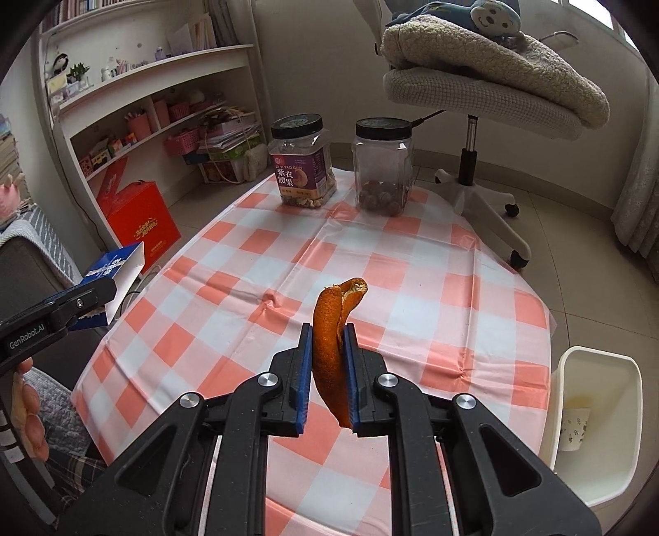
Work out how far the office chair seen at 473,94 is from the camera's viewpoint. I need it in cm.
31.3 cm, roughly.
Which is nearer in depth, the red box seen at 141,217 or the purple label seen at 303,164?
That would be the purple label.
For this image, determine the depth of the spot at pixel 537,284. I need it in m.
Somewhere near 0.588 m.
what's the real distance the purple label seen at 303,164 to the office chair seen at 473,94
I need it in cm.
Roughly 34.0 cm.
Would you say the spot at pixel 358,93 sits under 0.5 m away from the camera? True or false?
False.
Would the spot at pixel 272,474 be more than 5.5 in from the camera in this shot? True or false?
True.
